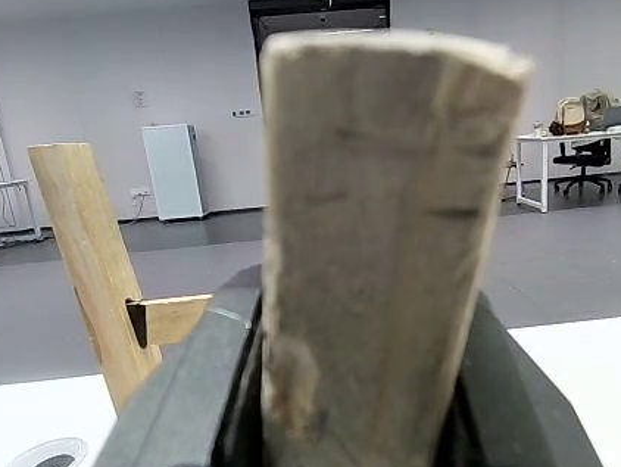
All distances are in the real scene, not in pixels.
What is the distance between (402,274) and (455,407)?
0.065ft

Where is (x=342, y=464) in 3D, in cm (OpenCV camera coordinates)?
(0.5, 3.3, 6.3)

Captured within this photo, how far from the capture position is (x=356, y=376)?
0.060m

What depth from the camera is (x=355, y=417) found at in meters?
0.061

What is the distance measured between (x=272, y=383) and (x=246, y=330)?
0.010 m

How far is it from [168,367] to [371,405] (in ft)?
0.095

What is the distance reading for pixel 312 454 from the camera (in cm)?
6.3

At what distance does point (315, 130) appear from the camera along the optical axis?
5.3 centimetres

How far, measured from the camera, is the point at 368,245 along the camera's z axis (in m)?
0.056

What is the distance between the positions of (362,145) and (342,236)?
0.46 inches

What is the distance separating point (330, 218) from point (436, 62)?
0.022 meters

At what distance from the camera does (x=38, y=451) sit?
1.101 feet

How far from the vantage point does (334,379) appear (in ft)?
0.197

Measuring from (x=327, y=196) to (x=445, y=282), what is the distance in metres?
0.019

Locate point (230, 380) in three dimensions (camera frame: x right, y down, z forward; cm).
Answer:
(-1.1, 2.0, 6.2)

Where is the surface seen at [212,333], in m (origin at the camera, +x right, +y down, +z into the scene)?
(-0.014, 0.015, 0.068)

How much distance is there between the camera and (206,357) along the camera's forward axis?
0.065 metres

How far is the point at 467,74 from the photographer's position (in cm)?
4.8
